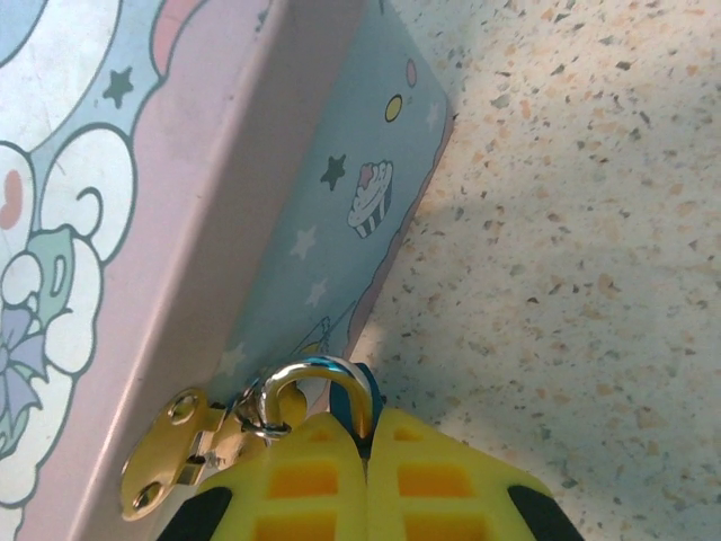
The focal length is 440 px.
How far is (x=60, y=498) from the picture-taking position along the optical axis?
2.37 inches

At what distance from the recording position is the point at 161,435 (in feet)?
0.209

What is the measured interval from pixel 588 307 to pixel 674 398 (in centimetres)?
2.5

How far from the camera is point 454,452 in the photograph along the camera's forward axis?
0.073 meters

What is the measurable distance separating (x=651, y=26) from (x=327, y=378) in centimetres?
10.5

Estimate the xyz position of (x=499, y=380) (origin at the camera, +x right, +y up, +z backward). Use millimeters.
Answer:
(34, -26, -108)

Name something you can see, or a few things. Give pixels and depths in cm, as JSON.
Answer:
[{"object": "padlock", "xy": [325, 369], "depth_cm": 8.0}]

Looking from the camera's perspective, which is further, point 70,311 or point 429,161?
point 429,161

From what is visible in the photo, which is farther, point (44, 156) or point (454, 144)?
point (454, 144)

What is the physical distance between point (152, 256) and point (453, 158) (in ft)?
0.277

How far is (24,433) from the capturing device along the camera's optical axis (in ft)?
0.211

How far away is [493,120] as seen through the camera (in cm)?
11.2

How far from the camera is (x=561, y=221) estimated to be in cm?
10.4

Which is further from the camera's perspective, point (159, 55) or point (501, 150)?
point (501, 150)

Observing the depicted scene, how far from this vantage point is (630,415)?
96mm

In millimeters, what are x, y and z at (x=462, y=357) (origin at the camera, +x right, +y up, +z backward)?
(25, -21, -112)

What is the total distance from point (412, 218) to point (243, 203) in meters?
0.068

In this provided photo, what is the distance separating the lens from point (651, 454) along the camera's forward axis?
0.307 ft
